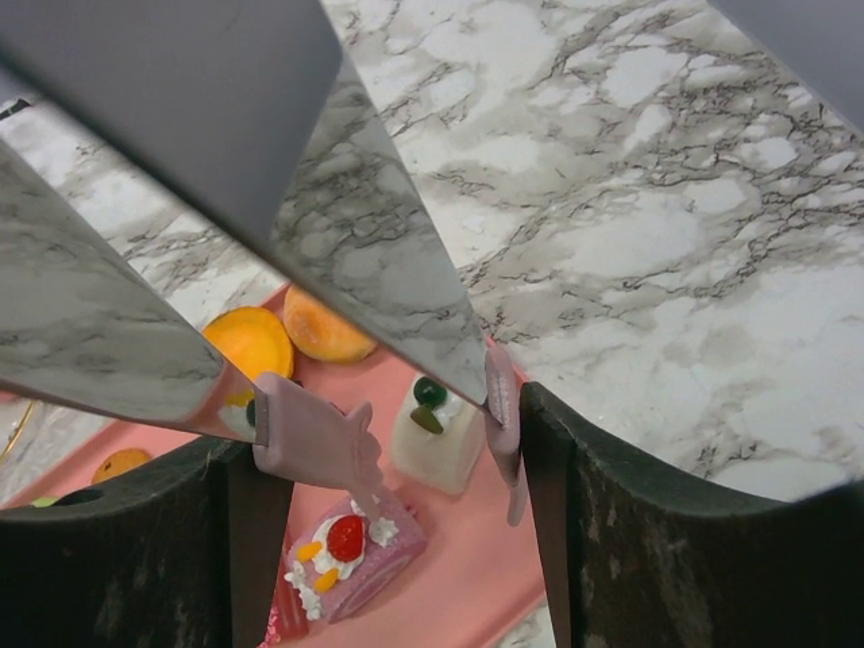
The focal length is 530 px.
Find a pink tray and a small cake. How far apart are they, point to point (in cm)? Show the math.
Pink tray: at (475, 581), depth ≈ 25.0 cm
Small cake: at (436, 444), depth ≈ 23.2 cm
Offset in the image plane ≈ 7.1 cm
Depth offset = 25.0 - 23.2 = 1.8 cm
Straight-line distance = sqrt(offset in the image plane^2 + depth offset^2) = sqrt(7.1^2 + 1.8^2) = 7.3 cm
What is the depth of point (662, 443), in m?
0.26
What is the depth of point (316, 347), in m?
0.28
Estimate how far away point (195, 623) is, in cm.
8.1
